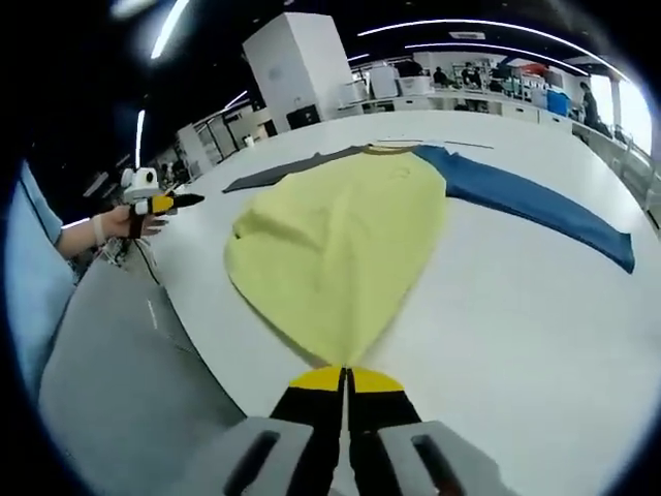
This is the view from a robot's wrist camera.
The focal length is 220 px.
<question>What's the as-the-crow-flies distance from the garment at pixel (341, 243) to point (287, 298)? (in cm)</question>
<answer>Around 7.9 cm.</answer>
<question>Quick one: depth of the garment at pixel (341, 243)? (in cm)</question>
<answer>Looks like 22.7 cm.</answer>
<question>Which one is closer to the lens, point (210, 223) or point (287, 298), in this image?</question>
<answer>That would be point (287, 298).</answer>
<question>So how far away from us is point (254, 346) in this picture? (in cm)</question>
<answer>17.1 cm, roughly.</answer>
